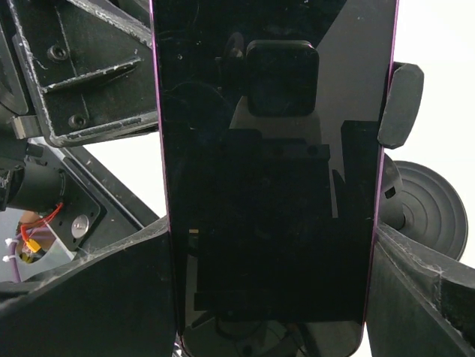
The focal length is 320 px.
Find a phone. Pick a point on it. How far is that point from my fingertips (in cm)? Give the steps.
Where the fingertips would meet: pixel (273, 218), depth ≈ 14.9 cm
Phone: pixel (273, 67), depth ≈ 8.6 cm
Ahead = object depth − fingertip depth = 8.6 − 14.9 = -6.3 cm
Right of the fingertips ≈ 0.1 cm
Down from the fingertips ≈ -4.8 cm
Distance = √(ahead² + right² + down²) = √((-6.3)² + 0.1² + (-4.8)²) = 7.9 cm
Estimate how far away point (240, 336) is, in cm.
11.2
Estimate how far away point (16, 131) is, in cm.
14.3
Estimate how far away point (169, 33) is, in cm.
8.5
